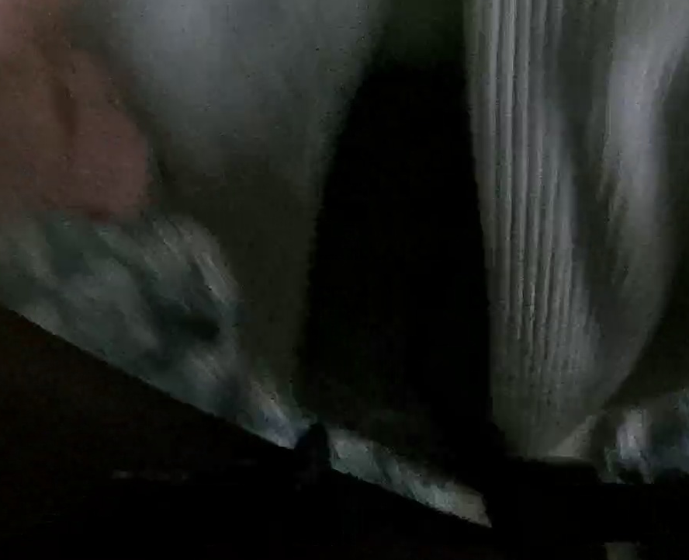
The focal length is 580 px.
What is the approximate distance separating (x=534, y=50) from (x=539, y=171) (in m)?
0.020

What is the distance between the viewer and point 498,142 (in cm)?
9.0

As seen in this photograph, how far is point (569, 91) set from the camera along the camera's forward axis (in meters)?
0.084

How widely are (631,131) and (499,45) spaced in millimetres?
26

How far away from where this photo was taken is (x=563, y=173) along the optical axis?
0.294 feet

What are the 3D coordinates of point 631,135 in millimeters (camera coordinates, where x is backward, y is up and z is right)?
(-85, 25, 47)

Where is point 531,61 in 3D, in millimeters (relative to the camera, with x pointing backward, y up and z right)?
(-84, 35, 29)

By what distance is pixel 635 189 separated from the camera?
89mm

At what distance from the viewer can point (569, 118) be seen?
0.282 ft

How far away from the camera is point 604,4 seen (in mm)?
78

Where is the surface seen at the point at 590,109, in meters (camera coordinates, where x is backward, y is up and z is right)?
(-0.085, 0.028, 0.039)

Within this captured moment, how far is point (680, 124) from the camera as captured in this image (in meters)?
0.086

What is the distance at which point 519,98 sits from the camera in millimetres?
86

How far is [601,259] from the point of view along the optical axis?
0.312 feet
